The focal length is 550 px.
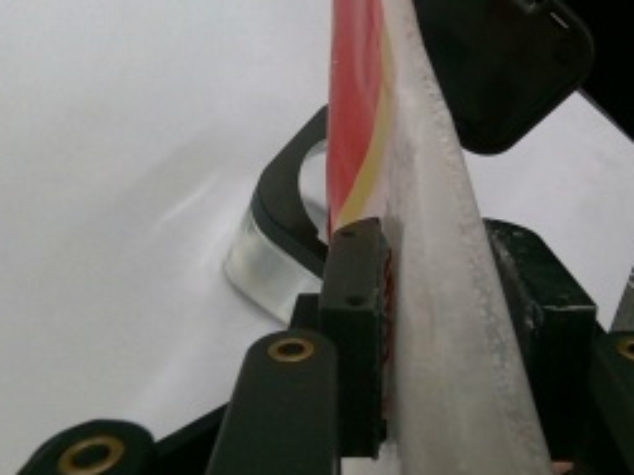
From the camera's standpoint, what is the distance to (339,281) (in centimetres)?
8.9

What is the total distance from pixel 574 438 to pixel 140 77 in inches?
11.43

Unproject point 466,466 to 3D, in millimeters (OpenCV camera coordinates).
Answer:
(18, 28, 63)

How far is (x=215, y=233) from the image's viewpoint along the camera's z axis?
286 millimetres

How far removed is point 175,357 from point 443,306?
0.660ft

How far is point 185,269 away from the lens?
0.897ft

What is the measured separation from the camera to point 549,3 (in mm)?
185

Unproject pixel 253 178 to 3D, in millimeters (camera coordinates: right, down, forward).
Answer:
(-33, -32, 305)

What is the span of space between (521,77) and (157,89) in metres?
0.193

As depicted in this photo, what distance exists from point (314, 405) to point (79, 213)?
0.233 metres

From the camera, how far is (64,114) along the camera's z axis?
0.286 meters

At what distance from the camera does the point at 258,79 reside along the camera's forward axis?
332 millimetres

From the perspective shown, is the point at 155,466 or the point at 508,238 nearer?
the point at 155,466

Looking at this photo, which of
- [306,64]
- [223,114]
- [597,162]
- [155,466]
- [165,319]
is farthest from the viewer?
[597,162]

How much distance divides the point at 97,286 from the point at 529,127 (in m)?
0.201

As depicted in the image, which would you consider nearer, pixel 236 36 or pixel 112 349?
pixel 112 349

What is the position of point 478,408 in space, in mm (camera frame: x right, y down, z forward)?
(21, 22, 67)

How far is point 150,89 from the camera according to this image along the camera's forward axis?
30.6 cm

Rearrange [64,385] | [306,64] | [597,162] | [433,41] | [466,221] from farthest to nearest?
[597,162] > [306,64] > [64,385] > [433,41] > [466,221]

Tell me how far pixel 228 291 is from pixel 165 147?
0.084 meters

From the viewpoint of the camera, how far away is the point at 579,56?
190 mm

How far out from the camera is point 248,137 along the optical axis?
31.4 cm

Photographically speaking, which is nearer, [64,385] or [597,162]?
[64,385]
